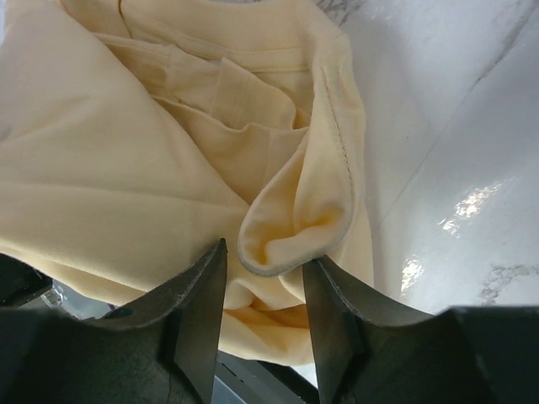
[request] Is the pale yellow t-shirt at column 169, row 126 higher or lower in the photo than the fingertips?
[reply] In the photo, the pale yellow t-shirt at column 169, row 126 appears higher than the fingertips.
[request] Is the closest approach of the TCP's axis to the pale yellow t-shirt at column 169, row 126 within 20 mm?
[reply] no
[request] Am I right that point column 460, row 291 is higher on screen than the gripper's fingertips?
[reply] No.
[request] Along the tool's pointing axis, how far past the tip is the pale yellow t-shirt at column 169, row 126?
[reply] I'd say 5.2 cm.
